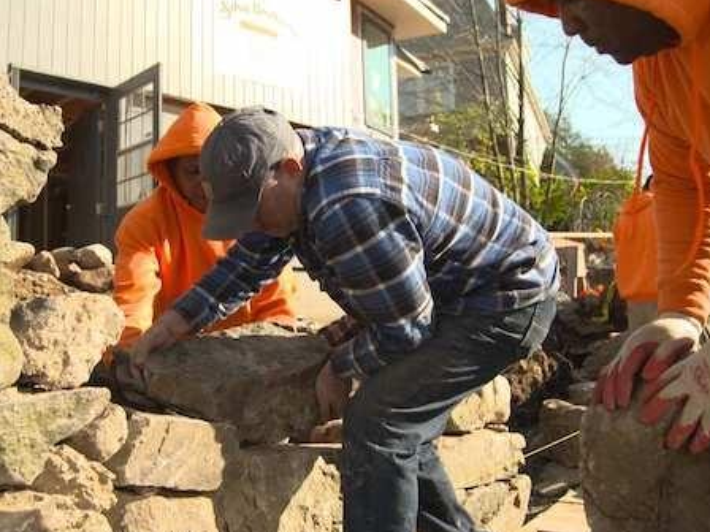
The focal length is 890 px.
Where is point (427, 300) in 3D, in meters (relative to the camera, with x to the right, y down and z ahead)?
(0.20, 0.09, 2.41)

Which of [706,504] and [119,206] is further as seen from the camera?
[119,206]

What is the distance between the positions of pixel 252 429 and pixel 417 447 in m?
0.53

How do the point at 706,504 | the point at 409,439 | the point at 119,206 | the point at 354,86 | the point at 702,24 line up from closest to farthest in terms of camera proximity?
the point at 702,24
the point at 706,504
the point at 409,439
the point at 119,206
the point at 354,86

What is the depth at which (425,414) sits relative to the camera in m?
2.60

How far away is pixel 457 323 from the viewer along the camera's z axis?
105 inches

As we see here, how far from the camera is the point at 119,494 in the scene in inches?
91.0

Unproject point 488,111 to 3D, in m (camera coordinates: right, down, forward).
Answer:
(2.71, -3.13, 18.05)

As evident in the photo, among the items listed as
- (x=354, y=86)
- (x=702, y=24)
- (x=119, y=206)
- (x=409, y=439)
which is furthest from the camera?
(x=354, y=86)

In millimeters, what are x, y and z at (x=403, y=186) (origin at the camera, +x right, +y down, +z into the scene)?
(132, -219, 2428)

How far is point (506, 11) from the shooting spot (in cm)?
1758

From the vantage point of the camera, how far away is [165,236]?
12.1ft

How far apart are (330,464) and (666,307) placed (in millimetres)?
1239

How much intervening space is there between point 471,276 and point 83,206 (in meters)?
8.26

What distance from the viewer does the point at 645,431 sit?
2035mm

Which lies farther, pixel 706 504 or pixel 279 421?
pixel 279 421

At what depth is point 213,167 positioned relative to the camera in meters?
2.35

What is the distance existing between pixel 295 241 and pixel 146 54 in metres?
8.28

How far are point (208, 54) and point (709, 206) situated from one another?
949 cm

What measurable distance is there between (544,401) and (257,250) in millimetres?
4279

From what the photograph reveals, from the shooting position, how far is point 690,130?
1946mm

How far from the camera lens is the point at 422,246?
8.08 ft

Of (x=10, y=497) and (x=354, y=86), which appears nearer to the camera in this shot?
(x=10, y=497)
